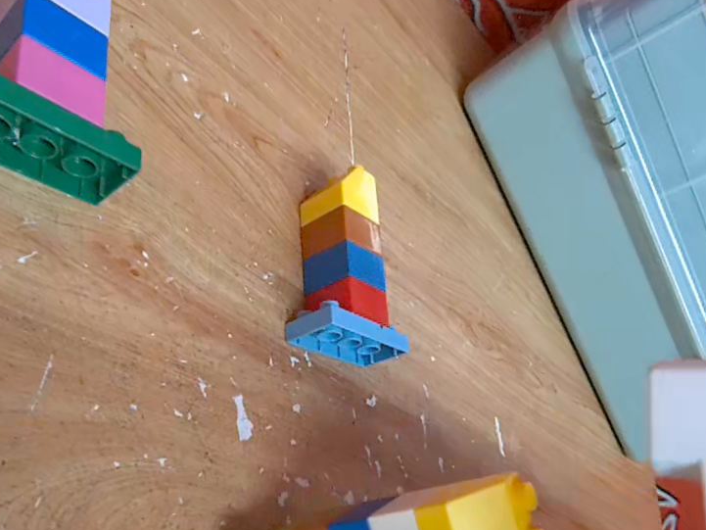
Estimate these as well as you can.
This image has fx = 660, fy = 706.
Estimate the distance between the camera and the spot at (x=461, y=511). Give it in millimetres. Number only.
223

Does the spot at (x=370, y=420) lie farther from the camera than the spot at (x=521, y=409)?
Nope.

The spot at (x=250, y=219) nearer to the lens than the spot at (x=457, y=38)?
Yep.

